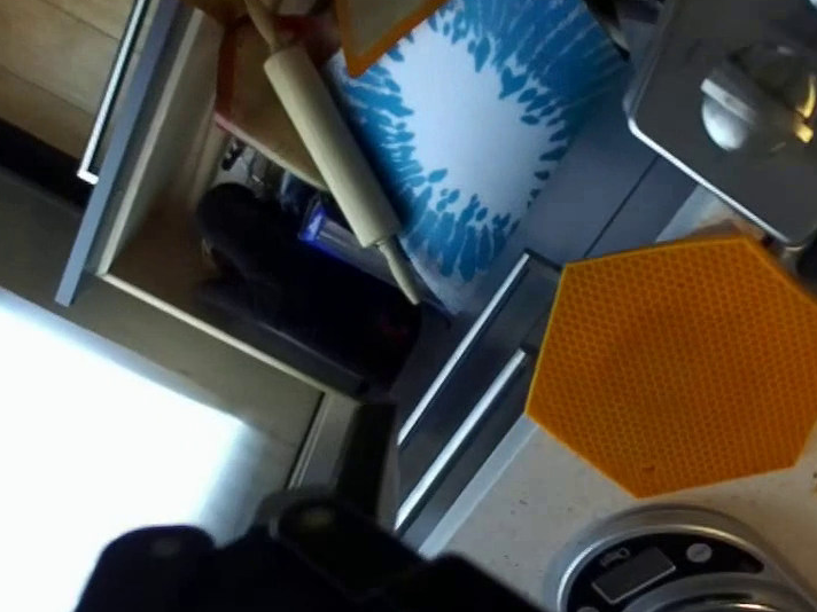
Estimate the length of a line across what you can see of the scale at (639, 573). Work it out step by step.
Physical size ≈ 14.5 cm
Opposite edges: (551, 567), (783, 563)
Size in the image = √((783 - 551)² + (567 - 563)²) = 232 px
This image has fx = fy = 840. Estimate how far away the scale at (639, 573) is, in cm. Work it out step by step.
Depth = focal length × physical size / size in the image = 840 × 14.5 / 232 = 52.5 cm
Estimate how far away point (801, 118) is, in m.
0.377
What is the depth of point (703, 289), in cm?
44.6
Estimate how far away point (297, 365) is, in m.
1.169
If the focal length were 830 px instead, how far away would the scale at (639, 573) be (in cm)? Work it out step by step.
Depth = focal length × physical size / size in the image = 830 × 14.5 / 232 = 51.9 cm
